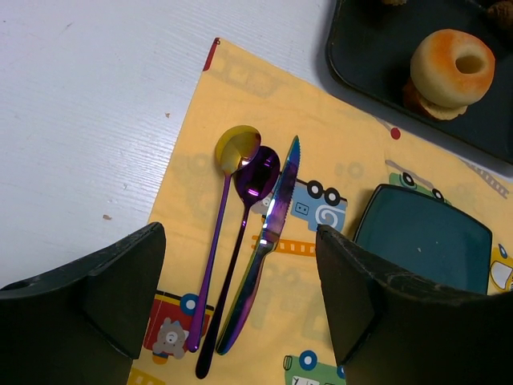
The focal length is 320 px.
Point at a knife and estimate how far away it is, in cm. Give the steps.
Position in the image: (282, 196)
Edge pixels: (225, 353), (300, 152)
Size in pixels = √((300 - 225)² + (353 - 152)²) = 215 px
True size ≈ 20.2 cm
Distance from the camera = focal length × true size / size in pixels = 320 × 20.2 / 215 = 30.1 cm
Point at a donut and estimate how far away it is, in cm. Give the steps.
Position in the image: (453, 64)
Edge pixels: (415, 50), (489, 87)
Size in pixels = √((489 - 415)² + (87 - 50)²) = 83 px
True size ≈ 9.1 cm
Distance from the camera = focal length × true size / size in pixels = 320 × 9.1 / 83 = 35.1 cm
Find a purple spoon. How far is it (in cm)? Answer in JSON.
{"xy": [255, 180], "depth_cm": 28.3}
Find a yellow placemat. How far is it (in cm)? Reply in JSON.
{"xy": [353, 151], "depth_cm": 34.2}
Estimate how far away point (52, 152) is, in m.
0.253
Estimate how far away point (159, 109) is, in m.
0.283
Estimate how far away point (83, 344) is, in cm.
7.7
